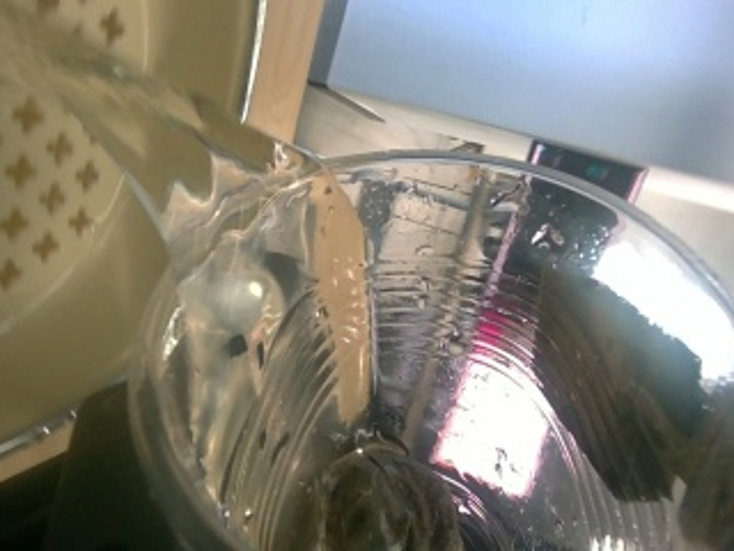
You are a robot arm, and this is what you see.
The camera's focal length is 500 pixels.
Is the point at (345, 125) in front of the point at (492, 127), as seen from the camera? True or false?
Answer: false
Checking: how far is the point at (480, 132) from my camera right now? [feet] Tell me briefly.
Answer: Depth: 5.6 ft.
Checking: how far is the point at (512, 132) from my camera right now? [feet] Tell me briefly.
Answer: Its depth is about 5.4 ft.
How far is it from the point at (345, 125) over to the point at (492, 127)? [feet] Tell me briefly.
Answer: 2.1 ft or so.
